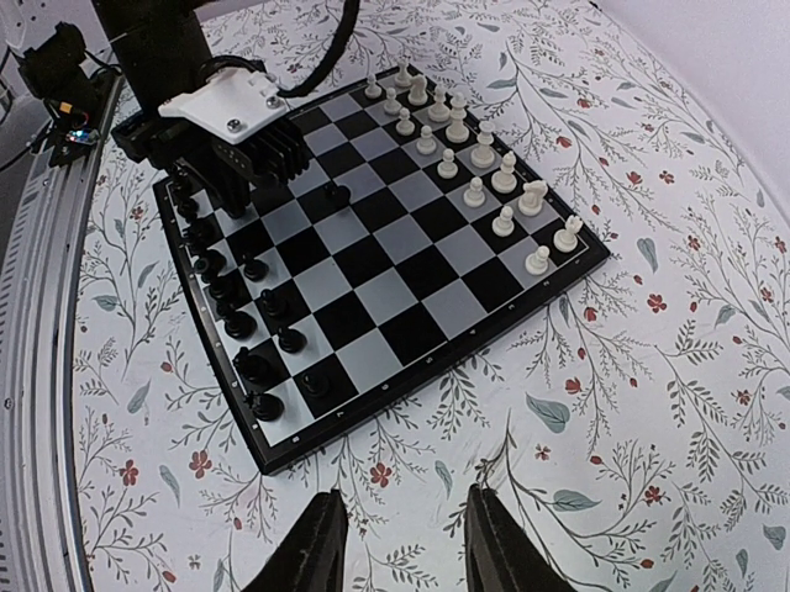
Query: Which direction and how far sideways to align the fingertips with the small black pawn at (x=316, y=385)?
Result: Left by 0.048m
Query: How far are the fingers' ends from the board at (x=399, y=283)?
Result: 0.196m
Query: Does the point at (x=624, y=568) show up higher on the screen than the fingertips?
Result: No
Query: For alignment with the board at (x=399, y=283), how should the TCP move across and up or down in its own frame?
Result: Right by 0.001m; down by 0.026m
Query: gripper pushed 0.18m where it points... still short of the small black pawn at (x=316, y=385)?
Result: No
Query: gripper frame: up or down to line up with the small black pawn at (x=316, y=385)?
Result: Down
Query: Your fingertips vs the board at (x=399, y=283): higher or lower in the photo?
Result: Lower
